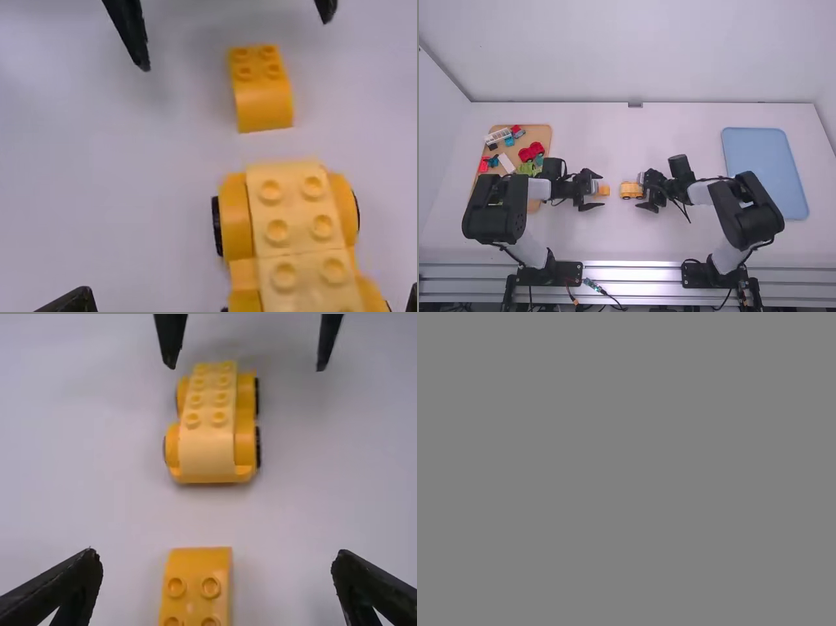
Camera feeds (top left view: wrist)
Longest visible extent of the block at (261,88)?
5 centimetres.
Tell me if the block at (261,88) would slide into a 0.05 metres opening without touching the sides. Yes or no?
Yes.
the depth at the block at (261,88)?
18 centimetres.
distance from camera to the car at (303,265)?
11 centimetres.
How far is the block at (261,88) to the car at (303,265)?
11 centimetres.
